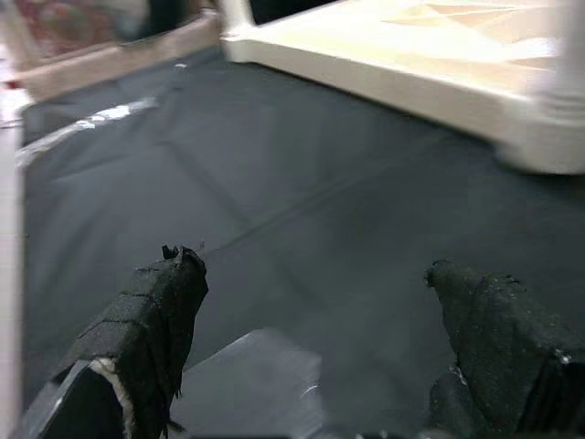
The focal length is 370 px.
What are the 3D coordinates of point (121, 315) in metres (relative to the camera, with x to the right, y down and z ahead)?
(-0.032, 0.018, 0.069)

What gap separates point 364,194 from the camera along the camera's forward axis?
24.7 cm

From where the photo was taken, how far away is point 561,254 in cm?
18.0

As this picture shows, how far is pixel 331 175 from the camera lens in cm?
27.3

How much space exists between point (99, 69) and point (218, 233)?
836 mm

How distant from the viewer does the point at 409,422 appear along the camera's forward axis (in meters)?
0.13

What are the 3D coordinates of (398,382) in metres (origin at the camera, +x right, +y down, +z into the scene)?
(0.040, 0.064, 0.145)

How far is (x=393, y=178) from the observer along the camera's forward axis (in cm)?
25.6

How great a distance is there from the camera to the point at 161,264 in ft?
0.29

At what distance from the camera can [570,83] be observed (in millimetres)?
197

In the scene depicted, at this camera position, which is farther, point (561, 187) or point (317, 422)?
point (561, 187)

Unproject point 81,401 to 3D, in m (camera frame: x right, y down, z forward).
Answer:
(-0.032, 0.027, 0.055)

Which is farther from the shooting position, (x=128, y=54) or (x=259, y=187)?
(x=128, y=54)

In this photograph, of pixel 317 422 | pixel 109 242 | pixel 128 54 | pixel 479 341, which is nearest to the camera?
pixel 479 341

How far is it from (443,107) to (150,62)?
834mm

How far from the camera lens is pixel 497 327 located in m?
0.07

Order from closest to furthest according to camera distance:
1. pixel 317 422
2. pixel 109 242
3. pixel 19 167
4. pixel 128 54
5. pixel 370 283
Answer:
pixel 317 422 → pixel 370 283 → pixel 109 242 → pixel 19 167 → pixel 128 54

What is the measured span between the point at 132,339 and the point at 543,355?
70mm

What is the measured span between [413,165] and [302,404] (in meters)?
0.18

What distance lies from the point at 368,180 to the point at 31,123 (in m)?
0.47

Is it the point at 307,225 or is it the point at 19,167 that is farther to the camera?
the point at 19,167

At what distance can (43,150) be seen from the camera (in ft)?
1.34

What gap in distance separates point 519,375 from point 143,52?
1.03 m
